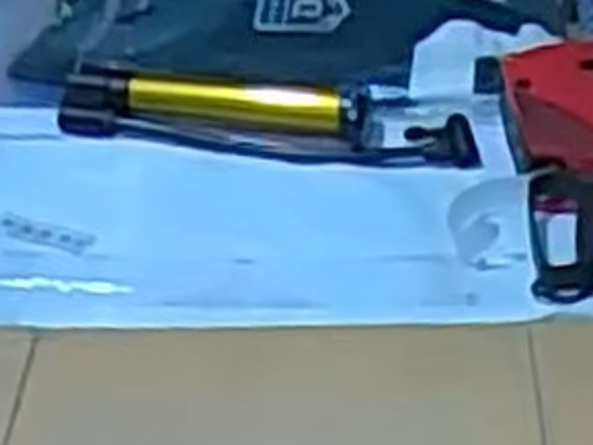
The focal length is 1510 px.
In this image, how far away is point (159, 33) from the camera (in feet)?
3.593

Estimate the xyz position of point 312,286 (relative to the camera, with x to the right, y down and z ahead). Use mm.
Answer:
(9, 35, 844)

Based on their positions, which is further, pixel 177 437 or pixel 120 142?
pixel 120 142

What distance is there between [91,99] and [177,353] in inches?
8.91

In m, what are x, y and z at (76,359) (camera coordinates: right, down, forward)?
(-0.109, 0.069, 0.775)

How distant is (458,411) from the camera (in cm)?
72.4

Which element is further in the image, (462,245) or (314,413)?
(462,245)

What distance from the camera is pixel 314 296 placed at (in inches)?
32.86

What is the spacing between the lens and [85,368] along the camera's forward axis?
76.8 centimetres

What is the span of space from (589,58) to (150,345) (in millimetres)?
353

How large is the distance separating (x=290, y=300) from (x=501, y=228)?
0.129 m

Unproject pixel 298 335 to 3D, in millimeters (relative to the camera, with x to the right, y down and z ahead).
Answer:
(1, 60, 804)

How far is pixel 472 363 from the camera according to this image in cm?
77.1

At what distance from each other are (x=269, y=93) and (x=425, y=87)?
0.399 ft

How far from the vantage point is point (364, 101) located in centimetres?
98.1

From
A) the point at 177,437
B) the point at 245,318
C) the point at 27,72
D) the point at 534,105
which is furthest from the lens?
the point at 27,72

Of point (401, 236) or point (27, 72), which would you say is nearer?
point (401, 236)

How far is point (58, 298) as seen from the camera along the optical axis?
83.5cm

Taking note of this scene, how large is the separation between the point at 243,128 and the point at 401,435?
0.956 feet

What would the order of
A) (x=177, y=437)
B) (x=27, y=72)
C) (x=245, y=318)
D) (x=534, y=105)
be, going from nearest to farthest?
(x=177, y=437) → (x=245, y=318) → (x=534, y=105) → (x=27, y=72)

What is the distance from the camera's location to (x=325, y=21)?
3.564 ft

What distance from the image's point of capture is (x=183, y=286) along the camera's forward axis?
0.844m

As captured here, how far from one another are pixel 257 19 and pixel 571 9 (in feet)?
0.770
